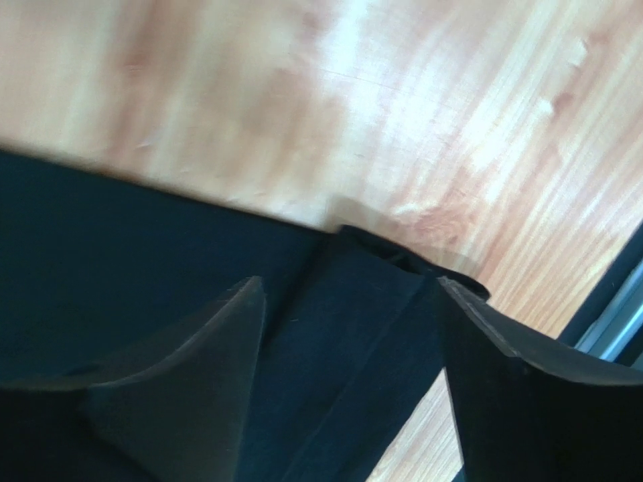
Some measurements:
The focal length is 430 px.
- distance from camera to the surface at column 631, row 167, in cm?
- 21.0 centimetres.
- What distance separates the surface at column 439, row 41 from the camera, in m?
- 0.177 metres.
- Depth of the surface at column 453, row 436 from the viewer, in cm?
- 27.0 centimetres.
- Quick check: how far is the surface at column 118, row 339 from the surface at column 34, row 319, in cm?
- 3.6 centimetres.
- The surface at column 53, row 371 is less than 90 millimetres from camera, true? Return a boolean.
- False
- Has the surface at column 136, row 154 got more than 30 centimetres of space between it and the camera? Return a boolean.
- False
